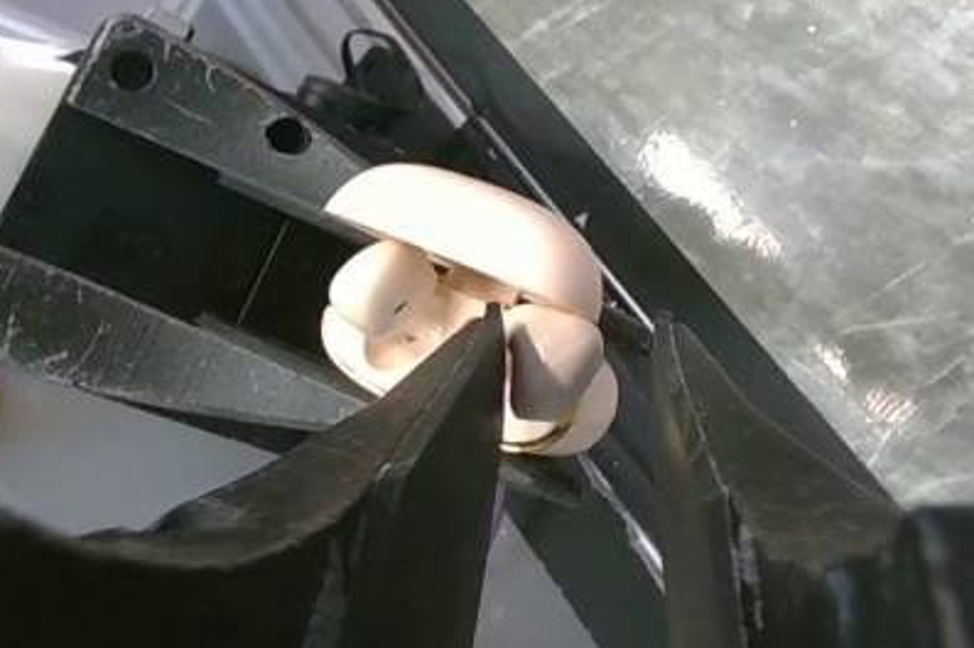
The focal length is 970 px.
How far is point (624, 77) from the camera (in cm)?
49.4
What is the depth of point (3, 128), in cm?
20.2
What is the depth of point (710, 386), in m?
0.111
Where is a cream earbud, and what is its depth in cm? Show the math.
Pixel: (381, 288)
Edges: (359, 253), (412, 323)
Apparent span = √((412 - 359)² + (323 - 253)²) = 88 px
Actual span ≈ 1.5 cm
Depth = focal length · actual span / apparent span = 970 · 1.5 / 88 = 16.5 cm
